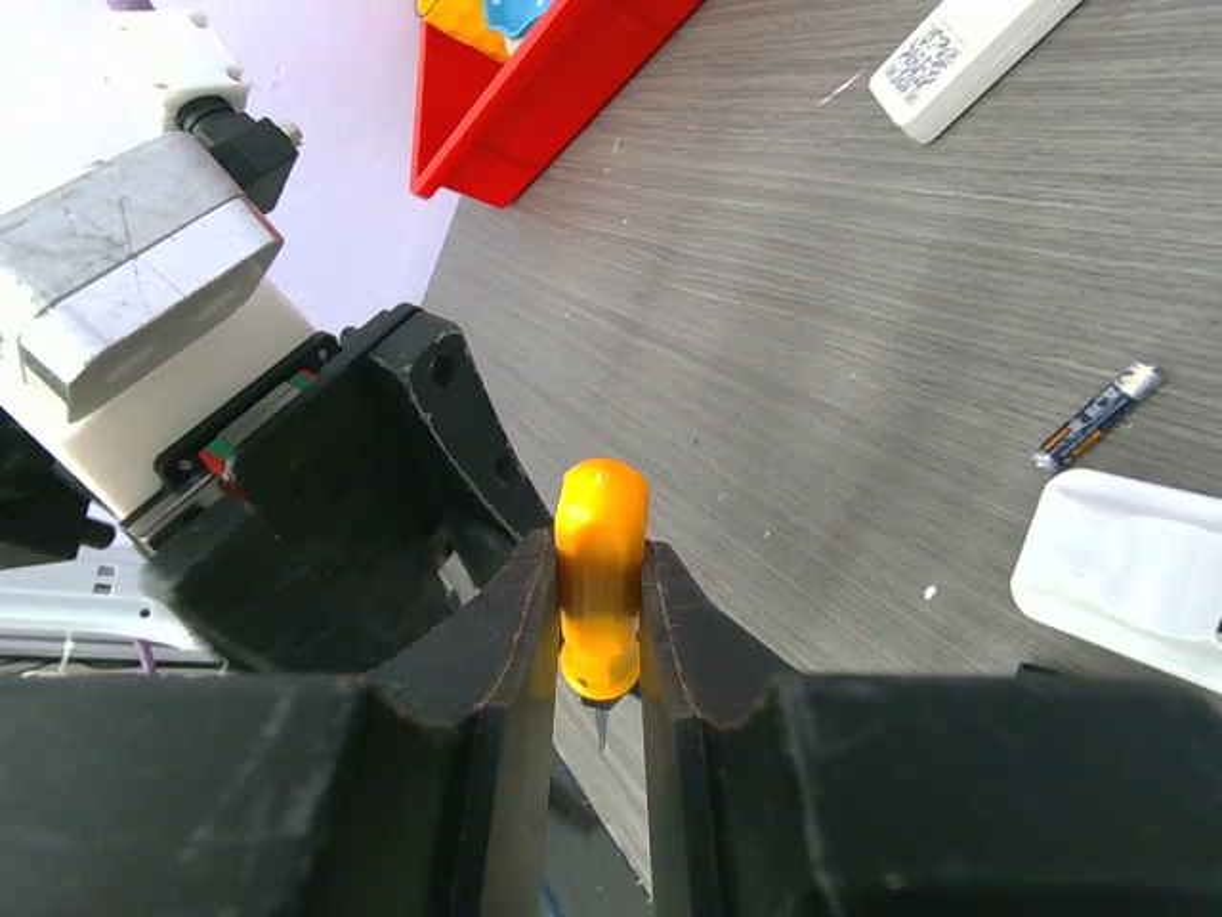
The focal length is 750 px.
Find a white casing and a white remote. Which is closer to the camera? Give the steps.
White casing: at (1117, 568), depth ≈ 20.7 cm
White remote: at (969, 39), depth ≈ 27.8 cm
Depths: 20.7 < 27.8
Answer: white casing
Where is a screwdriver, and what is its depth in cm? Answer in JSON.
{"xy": [604, 491], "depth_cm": 12.1}
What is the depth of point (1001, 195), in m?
0.278
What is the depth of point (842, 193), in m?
0.337
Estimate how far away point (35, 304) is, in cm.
11.6
